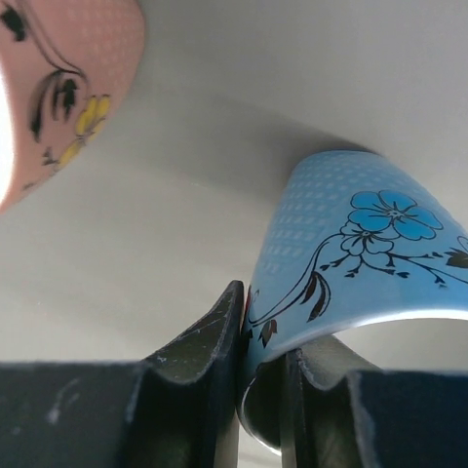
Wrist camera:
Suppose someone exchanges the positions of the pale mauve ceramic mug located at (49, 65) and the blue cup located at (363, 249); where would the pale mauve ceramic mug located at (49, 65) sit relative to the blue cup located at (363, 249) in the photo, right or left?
Right
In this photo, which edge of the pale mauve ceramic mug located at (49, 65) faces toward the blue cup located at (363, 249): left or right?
Right
